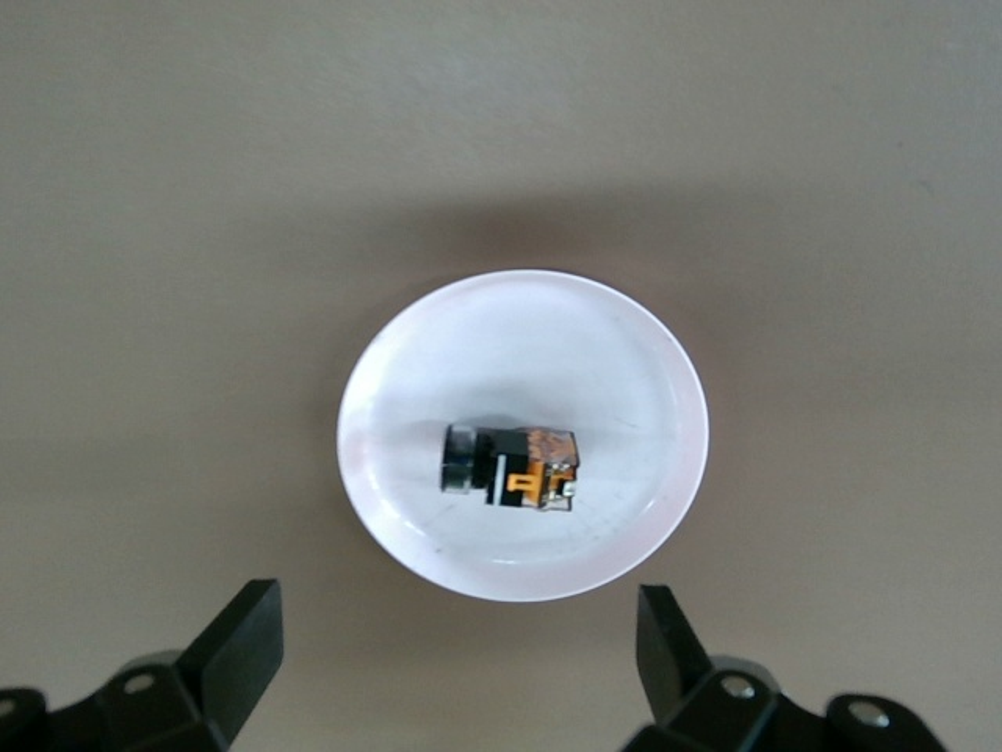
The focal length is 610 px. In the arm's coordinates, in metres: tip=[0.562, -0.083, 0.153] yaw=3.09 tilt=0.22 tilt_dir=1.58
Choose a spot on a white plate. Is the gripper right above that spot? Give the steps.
White plate: pixel (506, 348)
Where the gripper would land: (476, 395)
Offset right in the picture ≈ 0.016 m
Offset up in the picture ≈ 0.025 m
Picture right, in the arm's axes = (cos(yaw), sin(yaw)) = (cos(3.09), sin(3.09)) = (-0.999, 0.052)
Picture up, in the arm's axes = (-sin(yaw), cos(yaw)) = (-0.052, -0.999)
Move = offset right * picture right + offset up * picture up = 0.016 * (-0.999, 0.052) + 0.025 * (-0.052, -0.999) = (-0.017, -0.024) m
Target = tip + move = (0.562, -0.083) + (-0.017, -0.024) = (0.545, -0.107) m
Distance to move = sqrt((-0.017)^2 + (-0.024)^2) = 0.029 m
Lined up (within 0.02 m)? 0.029 >= 0.02, so no
